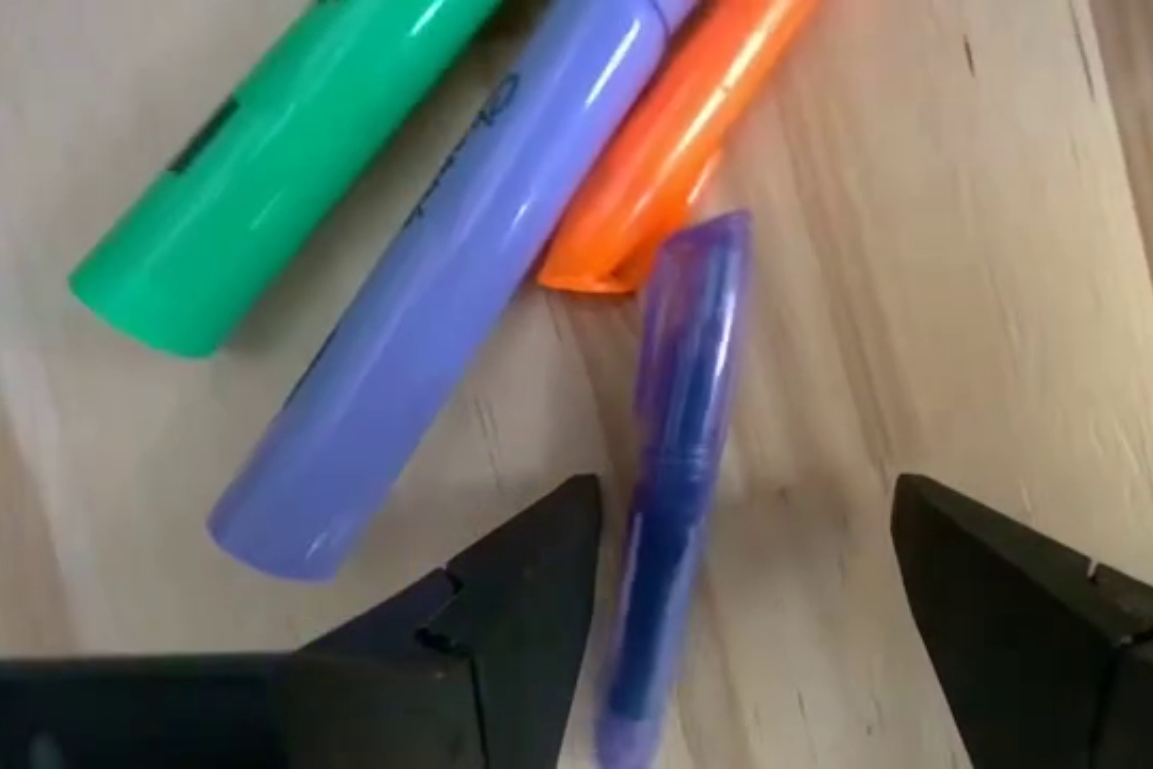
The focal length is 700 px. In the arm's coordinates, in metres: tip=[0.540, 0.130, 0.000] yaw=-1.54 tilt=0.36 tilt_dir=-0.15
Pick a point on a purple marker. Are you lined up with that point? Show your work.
Purple marker: at (673, 458)
Going straight down, the gripper lands at: (745, 505)
Offset right in the image ≈ -0.012 m
Offset up in the image ≈ 0.009 m
Image right, in the arm's axes = (cos(yaw), sin(yaw)) = (cos(-1.54), sin(-1.54)) = (0.031, -1.000)
Image up, in the arm's axes = (-sin(yaw), cos(yaw)) = (1.000, 0.031)
Move = offset right * image right + offset up * image up = -0.012 * (0.031, -1.000) + 0.009 * (1.000, 0.031) = (0.009, 0.012) m
Goal = tip + move = (0.540, 0.130) + (0.009, 0.012) = (0.549, 0.142) m
Length of the move = sqrt(0.009^2 + 0.012^2) = 0.015 m
Lined up (within 0.02 m)? 0.015 < 0.02, so yes
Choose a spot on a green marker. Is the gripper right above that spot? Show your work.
Green marker: at (274, 159)
Going straight down, the gripper lands at: (745, 505)
Offset right in the image ≈ -0.062 m
Offset up in the image ≈ 0.046 m
Image right, in the arm's axes = (cos(yaw), sin(yaw)) = (cos(-1.54), sin(-1.54)) = (0.031, -1.000)
Image up, in the arm's axes = (-sin(yaw), cos(yaw)) = (1.000, 0.031)
Move = offset right * image right + offset up * image up = -0.062 * (0.031, -1.000) + 0.046 * (1.000, 0.031) = (0.044, 0.063) m
Goal = tip + move = (0.540, 0.130) + (0.044, 0.063) = (0.584, 0.193) m
Length of the move = sqrt(0.044^2 + 0.063^2) = 0.077 m
Lined up (within 0.02 m)? 0.077 >= 0.02, so no
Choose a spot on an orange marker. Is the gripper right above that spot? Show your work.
Orange marker: at (677, 137)
Going straight down, the gripper lands at: (745, 505)
Offset right in the image ≈ -0.011 m
Offset up in the image ≈ 0.053 m
Image right, in the arm's axes = (cos(yaw), sin(yaw)) = (cos(-1.54), sin(-1.54)) = (0.031, -1.000)
Image up, in the arm's axes = (-sin(yaw), cos(yaw)) = (1.000, 0.031)
Move = offset right * image right + offset up * image up = -0.011 * (0.031, -1.000) + 0.053 * (1.000, 0.031) = (0.053, 0.013) m
Goal = tip + move = (0.540, 0.130) + (0.053, 0.013) = (0.593, 0.143) m
Length of the move = sqrt(0.053^2 + 0.013^2) = 0.055 m
Lined up (within 0.02 m)? 0.055 >= 0.02, so no
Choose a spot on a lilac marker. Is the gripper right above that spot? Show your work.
Lilac marker: at (453, 280)
Going straight down, the gripper lands at: (745, 505)
Offset right in the image ≈ -0.040 m
Offset up in the image ≈ 0.032 m
Image right, in the arm's axes = (cos(yaw), sin(yaw)) = (cos(-1.54), sin(-1.54)) = (0.031, -1.000)
Image up, in the arm's axes = (-sin(yaw), cos(yaw)) = (1.000, 0.031)
Move = offset right * image right + offset up * image up = -0.040 * (0.031, -1.000) + 0.032 * (1.000, 0.031) = (0.031, 0.041) m
Goal = tip + move = (0.540, 0.130) + (0.031, 0.041) = (0.571, 0.171) m
Length of the move = sqrt(0.031^2 + 0.041^2) = 0.051 m
Lined up (within 0.02 m)? 0.051 >= 0.02, so no
